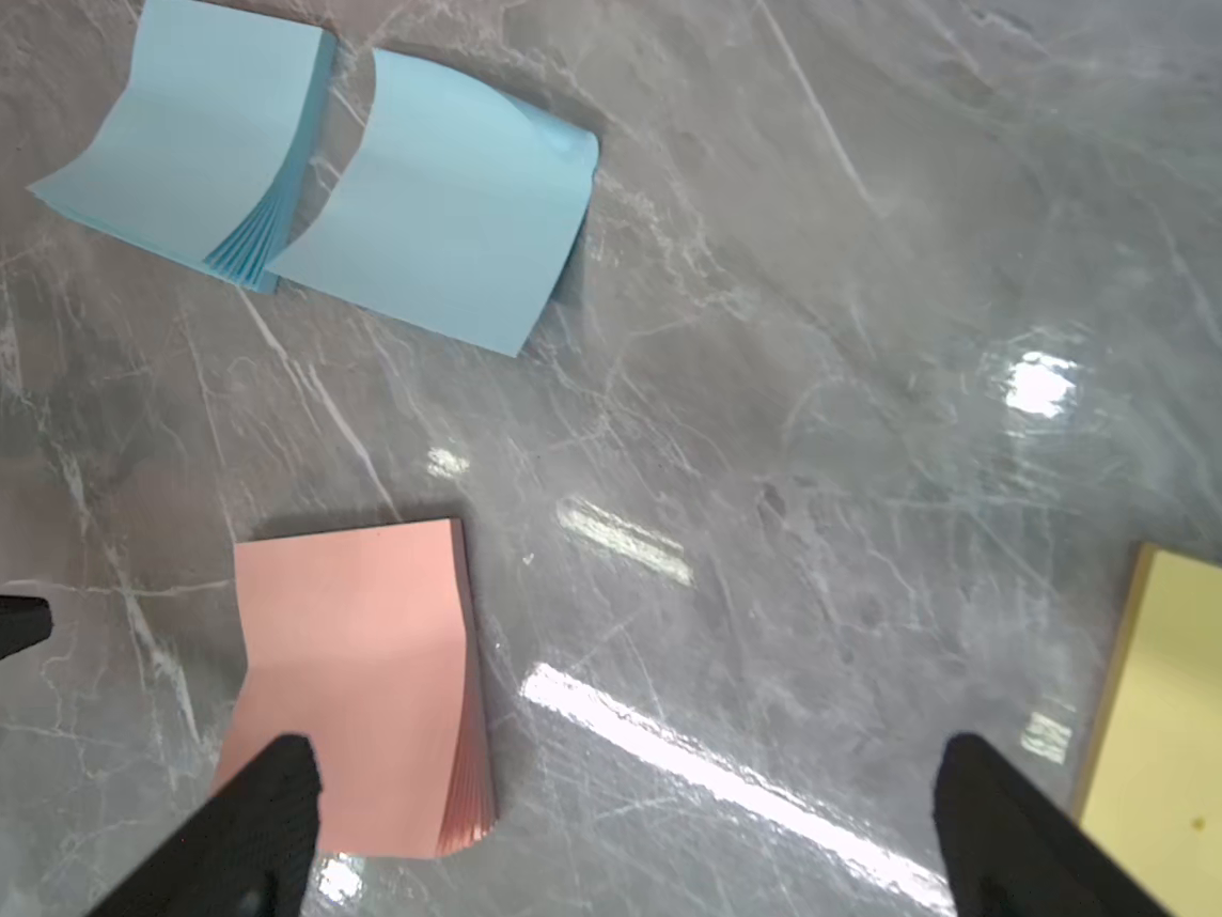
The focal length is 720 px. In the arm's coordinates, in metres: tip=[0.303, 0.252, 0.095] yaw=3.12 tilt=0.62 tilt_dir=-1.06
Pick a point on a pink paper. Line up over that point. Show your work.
Pink paper: pixel (354, 603)
Going straight down, the gripper lands at: (747, 612)
Error right in the image ≈ -0.112 m
Error up in the image ≈ -0.007 m
Image right, in the arm's axes = (cos(yaw), sin(yaw)) = (cos(3.12), sin(3.12)) = (-1.000, 0.022)
Image up, in the arm's axes = (-sin(yaw), cos(yaw)) = (-0.022, -1.000)
Move = error right * image right + error up * image up = -0.112 * (-1.000, 0.022) + (-0.007) * (-0.022, -1.000) = (0.112, 0.005) m
New position = tip + move = (0.303, 0.252) + (0.112, 0.005) = (0.415, 0.257) m
Length of the move = sqrt(0.112^2 + 0.005^2) = 0.112 m
Lined up already (within 0.02 m)? 0.112 >= 0.02, so no
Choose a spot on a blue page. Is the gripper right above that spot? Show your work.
Blue page: pixel (439, 237)
Going straight down, the gripper lands at: (747, 612)
Error right in the image ≈ -0.082 m
Error up in the image ≈ 0.088 m
Image right, in the arm's axes = (cos(yaw), sin(yaw)) = (cos(3.12), sin(3.12)) = (-1.000, 0.022)
Image up, in the arm's axes = (-sin(yaw), cos(yaw)) = (-0.022, -1.000)
Move = error right * image right + error up * image up = -0.082 * (-1.000, 0.022) + 0.088 * (-0.022, -1.000) = (0.080, -0.090) m
New position = tip + move = (0.303, 0.252) + (0.080, -0.090) = (0.383, 0.162) m
Length of the move = sqrt(0.080^2 + (-0.090)^2) = 0.120 m
Lined up (within 0.02 m)? 0.120 >= 0.02, so no
